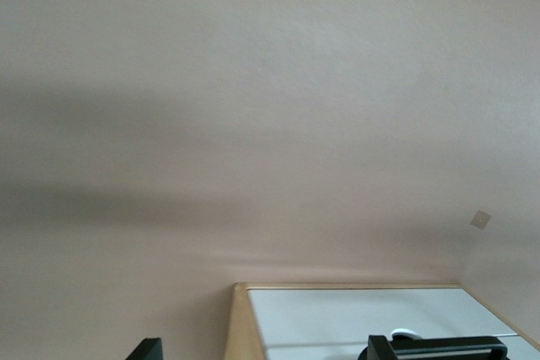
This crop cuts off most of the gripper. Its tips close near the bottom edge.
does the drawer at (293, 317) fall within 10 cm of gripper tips No
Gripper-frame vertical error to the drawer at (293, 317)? Down by 7.1 cm
